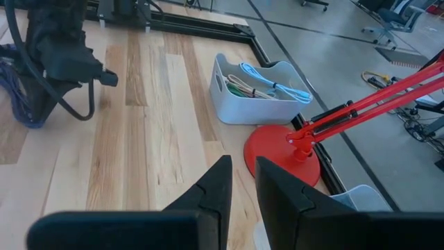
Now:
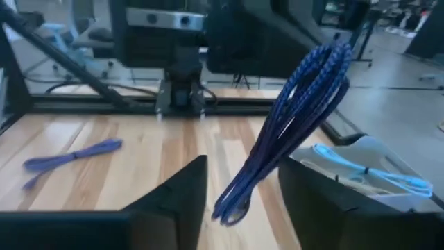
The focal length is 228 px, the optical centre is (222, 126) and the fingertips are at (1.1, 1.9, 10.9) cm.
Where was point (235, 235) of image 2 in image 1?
[168, 122]
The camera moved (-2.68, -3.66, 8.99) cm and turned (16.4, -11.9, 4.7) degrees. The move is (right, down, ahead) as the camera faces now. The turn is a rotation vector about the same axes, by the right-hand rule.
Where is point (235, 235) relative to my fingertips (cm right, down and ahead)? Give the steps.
Same point in image 1: (168, 122)
Lens distortion: small
With the camera's turn undone = (168, 122) rotated by (-16.4, 11.9, -4.7) degrees = (218, 191)
Disparity in y = 191 − 235 = -44 px
Pixels from centre = 191 − 126 = 65 px
Depth = (focal length × move down − pixels from centre × move ahead) ÷ disparity = (228 × (-3.66) − 65 × 8.99) ÷ (-44) = (-834.48 − 584.35) ÷ (-44) = -1418.83 ÷ (-44) = 32.2 cm
Right of the camera = (x − centre x) × depth ÷ focal length = (235 − 222) × 32.2 ÷ 228 = 1.8 cm
Down from the camera = (y − centre y) × depth ÷ focal length = (235 − 126) × 32.2 ÷ 228 = 15.4 cm
From the fingertips = (right, down, depth) − fingertips = (1.8, 15.4, 32.2) − (1.1, 1.9, 10.9) = (0.7, 13.5, 21.3) cm
Would the fingertips close on that exact spot? no
